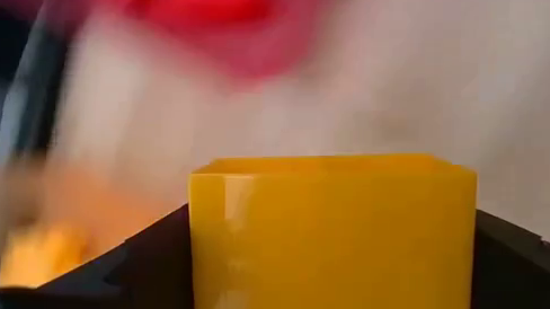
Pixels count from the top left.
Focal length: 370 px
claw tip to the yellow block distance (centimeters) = 3.5
